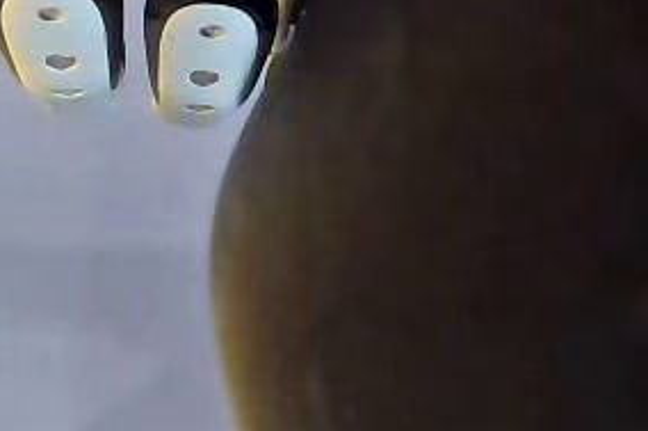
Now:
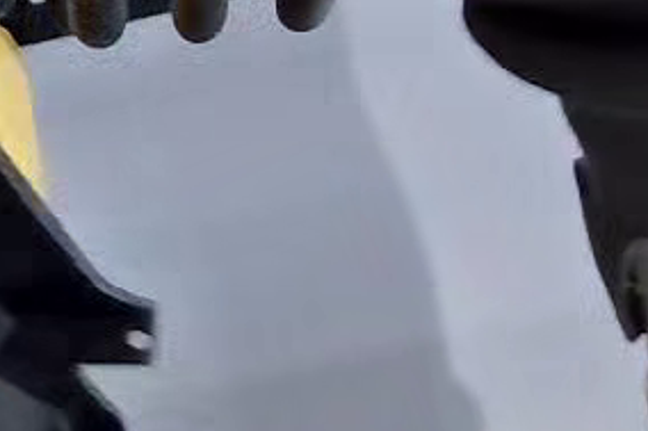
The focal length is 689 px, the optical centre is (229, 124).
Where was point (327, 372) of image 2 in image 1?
[148, 214]
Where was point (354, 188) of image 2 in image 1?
hidden
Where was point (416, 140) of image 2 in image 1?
hidden
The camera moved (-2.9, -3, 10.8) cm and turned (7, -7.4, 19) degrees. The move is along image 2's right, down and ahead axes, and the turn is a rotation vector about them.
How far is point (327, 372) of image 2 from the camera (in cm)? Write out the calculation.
Match in image 1: (148, 214)
Lens distortion: small
Without the rotation = (148, 214) rotated by (-7, 7.4, -19) degrees = (283, 307)
Parallax in y = 307 - 372 = -65 px
Pixels from centre = 307 - 124 = 183 px
Depth = (focal length × move down - pixels from centre × move ahead) / parallax = (689 × (-3) - 183 × 10.8) / (-65) = (-2067 - 1976.4) / (-65) = -4043.4 / (-65) = 62.2 cm
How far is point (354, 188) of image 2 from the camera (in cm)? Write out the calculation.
Match in image 1: hidden, so can't triangulate
Estimated depth ≈ 66.6 cm
